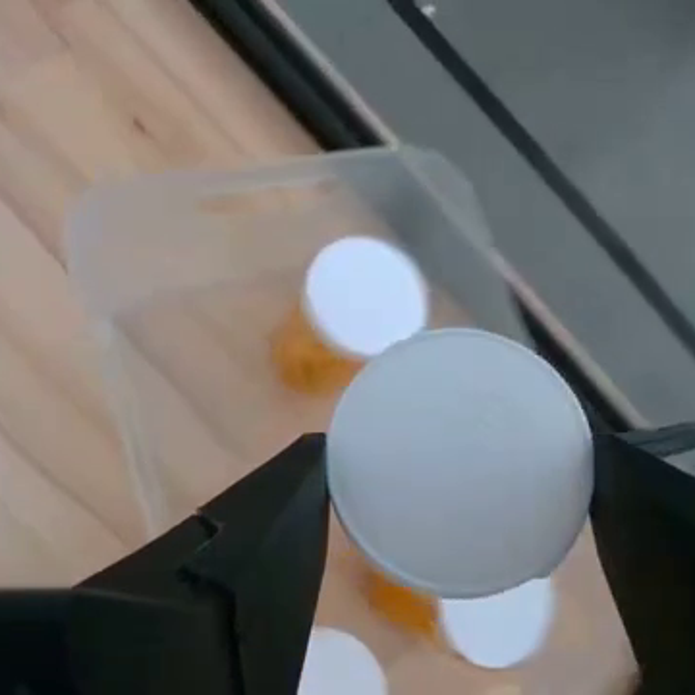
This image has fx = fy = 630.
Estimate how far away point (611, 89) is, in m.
1.76
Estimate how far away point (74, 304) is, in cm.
24.8
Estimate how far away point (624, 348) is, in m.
1.52
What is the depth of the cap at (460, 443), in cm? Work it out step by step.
True size ≈ 4.4 cm
Edge pixels: (460, 329), (460, 597)
Size in the image = 597 - 329 = 268 px
Depth = focal length * true size / size in the image = 630 * 4.4 / 268 = 10.3 cm
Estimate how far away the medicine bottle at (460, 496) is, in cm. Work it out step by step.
True size ≈ 4.4 cm
Edge pixels: (460, 329), (460, 597)
Size in the image = 597 - 329 = 268 px
Depth = focal length * true size / size in the image = 630 * 4.4 / 268 = 10.3 cm
